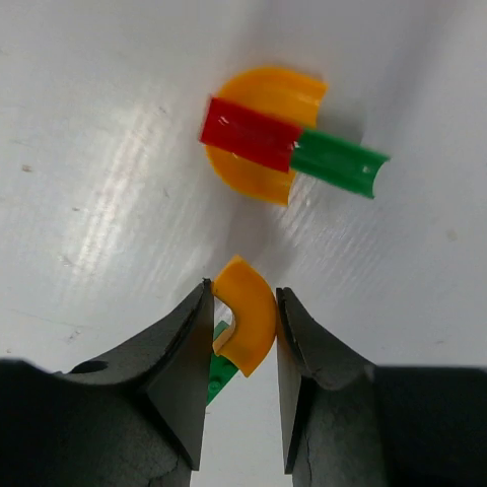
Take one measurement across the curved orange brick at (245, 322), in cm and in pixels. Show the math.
Physical span ≈ 4.2 cm
Opposite edges: (245, 260), (245, 375)
Span in pixels = 375 - 260 = 115 px
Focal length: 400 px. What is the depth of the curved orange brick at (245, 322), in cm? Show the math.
Distance from the camera = focal length × physical span / span in pixels = 400 × 4.2 / 115 = 14.6 cm
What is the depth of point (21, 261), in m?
0.167
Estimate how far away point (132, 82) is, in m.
0.144
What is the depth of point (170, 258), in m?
0.172
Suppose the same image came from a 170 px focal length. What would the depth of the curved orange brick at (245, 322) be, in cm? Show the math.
Distance from the camera = focal length × physical span / span in pixels = 170 × 4.2 / 115 = 6.2 cm
